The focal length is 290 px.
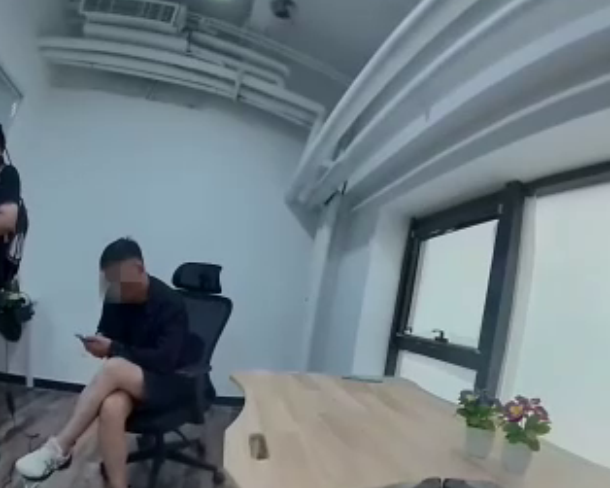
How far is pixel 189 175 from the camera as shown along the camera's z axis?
2844 mm

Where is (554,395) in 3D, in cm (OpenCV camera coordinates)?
(91.7, 54.2, 72.5)

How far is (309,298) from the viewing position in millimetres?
2444

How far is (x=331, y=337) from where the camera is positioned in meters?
2.310

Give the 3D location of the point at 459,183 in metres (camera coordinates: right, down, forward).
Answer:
(0.747, -0.349, 1.405)

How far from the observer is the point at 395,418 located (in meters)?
0.661

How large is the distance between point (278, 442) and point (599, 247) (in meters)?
1.243

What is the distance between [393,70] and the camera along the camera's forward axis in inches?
46.33

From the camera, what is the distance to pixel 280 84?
2668 millimetres

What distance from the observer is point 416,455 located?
0.438 metres

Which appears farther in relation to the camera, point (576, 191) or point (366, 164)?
point (366, 164)

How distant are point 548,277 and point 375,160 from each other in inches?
53.65

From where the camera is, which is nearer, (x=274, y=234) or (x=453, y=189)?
(x=453, y=189)

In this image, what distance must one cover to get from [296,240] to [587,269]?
2453 millimetres

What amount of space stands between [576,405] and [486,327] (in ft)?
1.725

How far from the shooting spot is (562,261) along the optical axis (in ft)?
2.953

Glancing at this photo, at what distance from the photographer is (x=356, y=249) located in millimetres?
2256

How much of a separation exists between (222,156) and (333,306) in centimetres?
169.2

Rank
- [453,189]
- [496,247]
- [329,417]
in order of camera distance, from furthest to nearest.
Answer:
[453,189] > [496,247] > [329,417]

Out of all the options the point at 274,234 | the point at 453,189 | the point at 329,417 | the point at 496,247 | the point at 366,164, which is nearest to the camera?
the point at 329,417

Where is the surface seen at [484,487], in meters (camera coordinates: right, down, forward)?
(0.052, 0.078, 0.060)

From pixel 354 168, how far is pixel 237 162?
1339 millimetres
